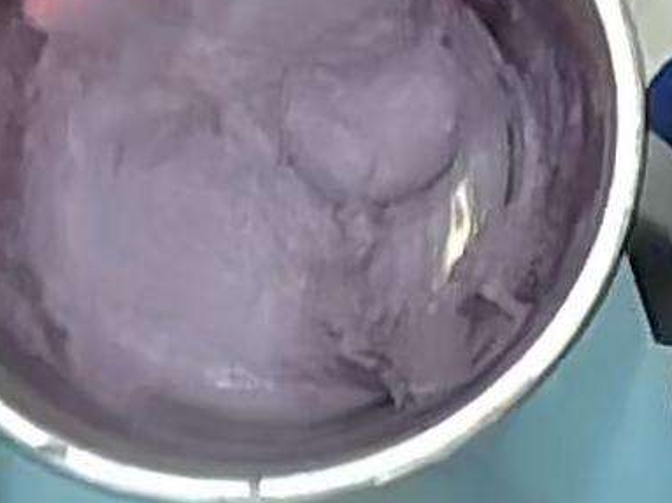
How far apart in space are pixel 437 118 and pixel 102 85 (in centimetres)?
14.5

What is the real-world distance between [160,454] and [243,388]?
96 millimetres

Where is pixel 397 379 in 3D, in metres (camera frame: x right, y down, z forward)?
(0.024, 0.049, 0.509)

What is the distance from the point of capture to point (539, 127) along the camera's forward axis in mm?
527

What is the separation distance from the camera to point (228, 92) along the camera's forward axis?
56.7cm

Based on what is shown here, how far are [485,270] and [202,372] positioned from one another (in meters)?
0.12

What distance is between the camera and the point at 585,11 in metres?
0.48

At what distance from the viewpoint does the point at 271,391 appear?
53.8 centimetres

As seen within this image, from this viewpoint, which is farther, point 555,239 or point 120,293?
point 120,293

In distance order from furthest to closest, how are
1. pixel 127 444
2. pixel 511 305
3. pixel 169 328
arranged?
pixel 169 328 > pixel 511 305 > pixel 127 444

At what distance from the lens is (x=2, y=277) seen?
0.52 meters

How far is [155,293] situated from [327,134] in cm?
9.7

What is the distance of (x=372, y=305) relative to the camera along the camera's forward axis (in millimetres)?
539

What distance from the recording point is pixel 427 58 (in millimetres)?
534

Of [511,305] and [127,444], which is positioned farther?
[511,305]

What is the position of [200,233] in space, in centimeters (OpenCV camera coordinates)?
(-5.6, -0.7, 55.3)

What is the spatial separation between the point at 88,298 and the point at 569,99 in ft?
0.69

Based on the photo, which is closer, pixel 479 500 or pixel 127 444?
pixel 127 444

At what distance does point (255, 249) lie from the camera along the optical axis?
55.3 cm

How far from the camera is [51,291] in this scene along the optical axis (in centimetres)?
54.1

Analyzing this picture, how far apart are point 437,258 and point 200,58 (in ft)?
0.44

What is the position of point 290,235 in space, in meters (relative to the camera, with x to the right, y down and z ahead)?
(-0.019, -0.007, 0.552)

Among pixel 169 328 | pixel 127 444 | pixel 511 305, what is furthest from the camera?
pixel 169 328
